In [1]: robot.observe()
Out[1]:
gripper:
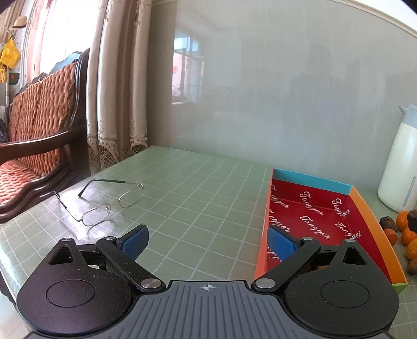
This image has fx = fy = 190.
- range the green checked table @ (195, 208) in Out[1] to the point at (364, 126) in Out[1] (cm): 48
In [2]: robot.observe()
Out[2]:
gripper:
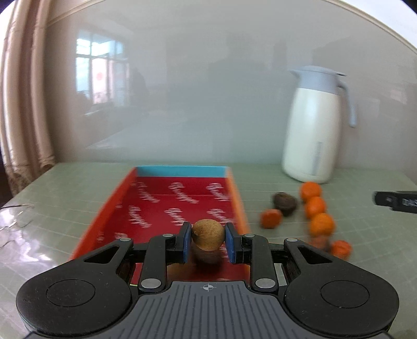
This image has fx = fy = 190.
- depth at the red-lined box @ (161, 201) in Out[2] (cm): 33
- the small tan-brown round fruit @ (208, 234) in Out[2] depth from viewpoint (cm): 13
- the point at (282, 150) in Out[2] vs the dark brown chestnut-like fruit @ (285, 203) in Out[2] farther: point at (282, 150) in Out[2]
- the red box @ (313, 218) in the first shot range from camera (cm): 29
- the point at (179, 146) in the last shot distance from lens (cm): 52
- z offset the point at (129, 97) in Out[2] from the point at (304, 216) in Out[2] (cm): 17
